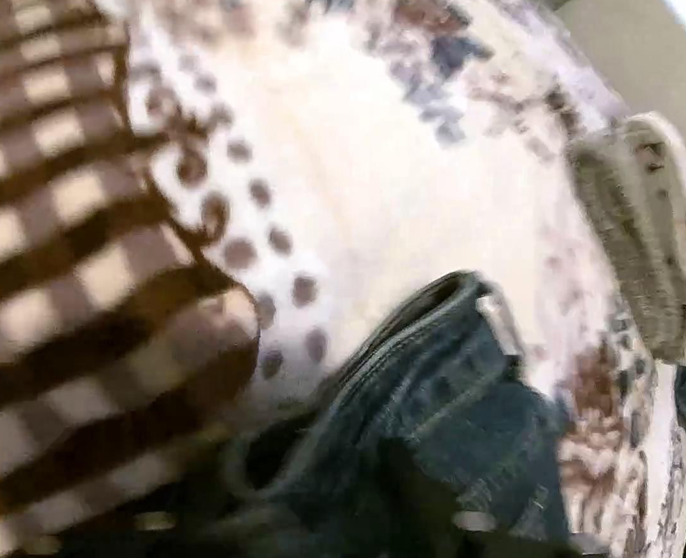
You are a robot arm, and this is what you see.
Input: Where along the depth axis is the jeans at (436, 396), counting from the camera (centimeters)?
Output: 13.1 centimetres
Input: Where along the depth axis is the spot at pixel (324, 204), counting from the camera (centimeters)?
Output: 17.5 centimetres
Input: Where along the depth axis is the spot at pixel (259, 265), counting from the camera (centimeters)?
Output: 14.8 centimetres
